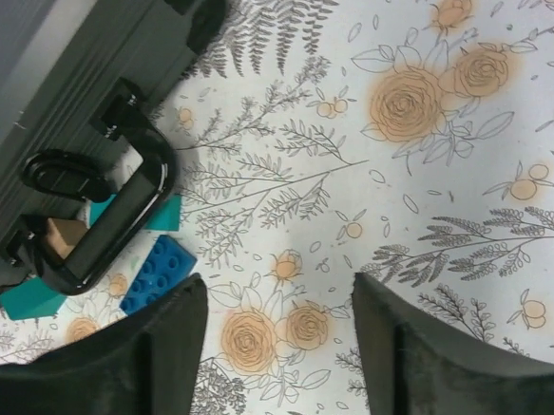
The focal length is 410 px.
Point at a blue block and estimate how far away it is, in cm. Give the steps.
Location: (29, 301)
Edges: (24, 283), (41, 316)
Apparent size = √((41 - 24)² + (316 - 283)²) = 37 px
Physical size ≈ 3.0 cm
Depth = focal length × physical size / apparent size = 410 × 3.0 / 37 = 33.2 cm
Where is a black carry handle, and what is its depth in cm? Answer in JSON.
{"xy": [71, 274], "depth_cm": 27.9}
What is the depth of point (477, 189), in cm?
21.5
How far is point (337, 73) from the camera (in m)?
0.251
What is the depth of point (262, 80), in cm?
27.2
